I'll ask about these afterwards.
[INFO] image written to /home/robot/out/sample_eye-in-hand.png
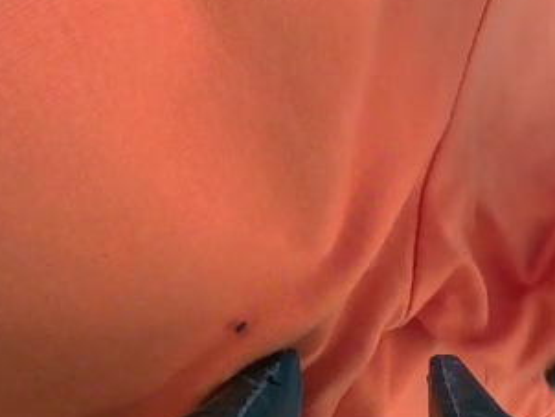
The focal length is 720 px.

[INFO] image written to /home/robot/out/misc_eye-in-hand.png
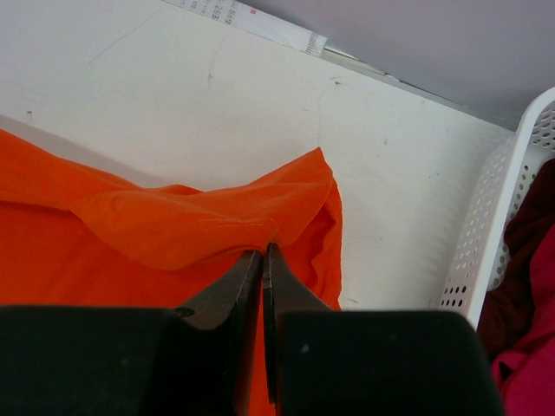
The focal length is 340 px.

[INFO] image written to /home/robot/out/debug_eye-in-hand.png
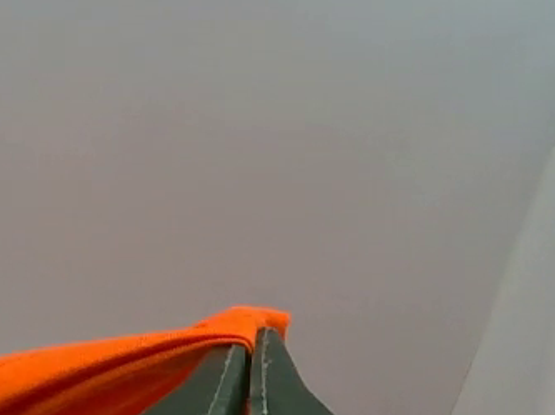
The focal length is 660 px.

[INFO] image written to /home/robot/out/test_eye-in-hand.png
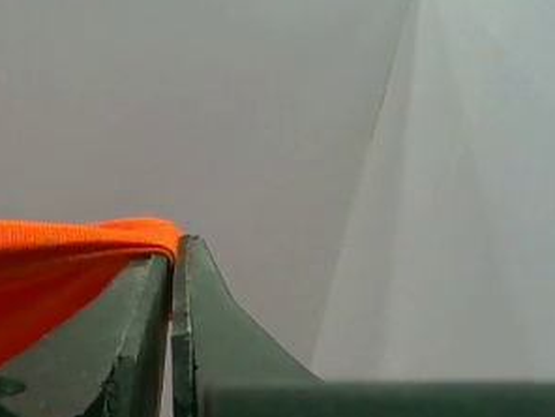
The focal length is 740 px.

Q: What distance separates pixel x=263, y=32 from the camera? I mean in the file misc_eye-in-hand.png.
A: 37.7cm
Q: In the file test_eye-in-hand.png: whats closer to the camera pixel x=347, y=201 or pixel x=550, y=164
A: pixel x=550, y=164
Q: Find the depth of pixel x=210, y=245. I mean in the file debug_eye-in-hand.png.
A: 84.8cm
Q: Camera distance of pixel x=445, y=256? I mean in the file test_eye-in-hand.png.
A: 68.5cm
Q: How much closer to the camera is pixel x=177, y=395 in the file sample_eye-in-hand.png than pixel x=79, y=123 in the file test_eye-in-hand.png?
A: 72.9cm
